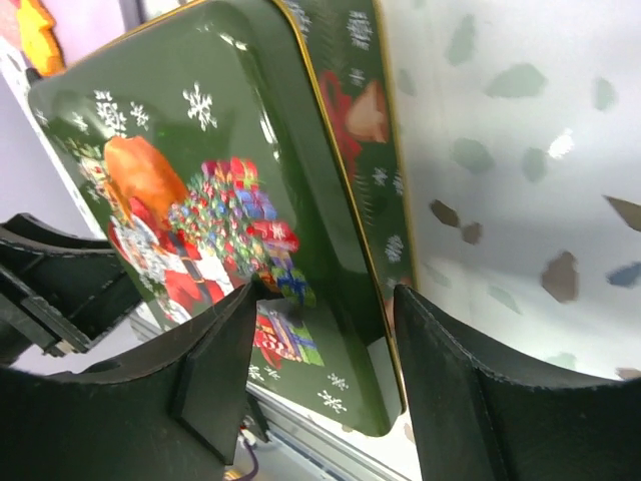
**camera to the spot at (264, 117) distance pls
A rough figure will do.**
11 centimeters.

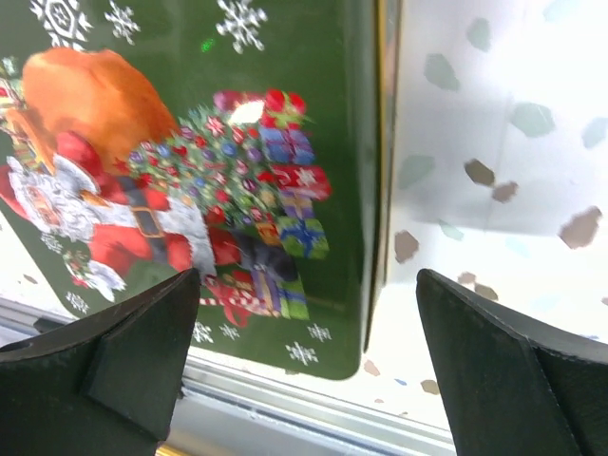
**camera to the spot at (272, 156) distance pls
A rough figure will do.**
10 centimeters.

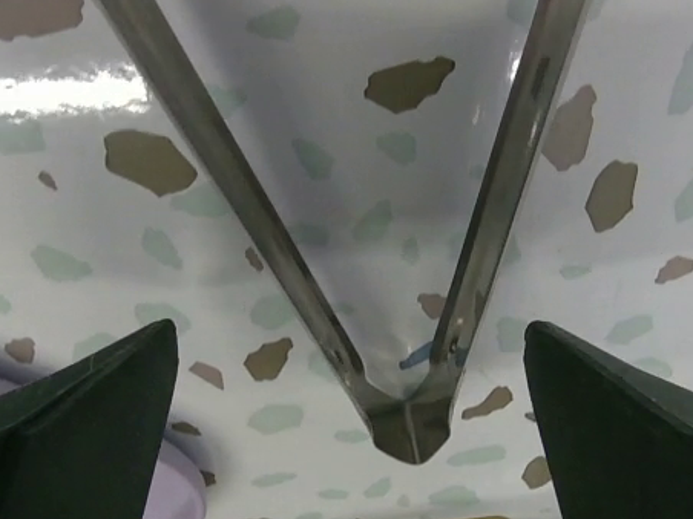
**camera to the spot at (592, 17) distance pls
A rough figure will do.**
12 centimeters.

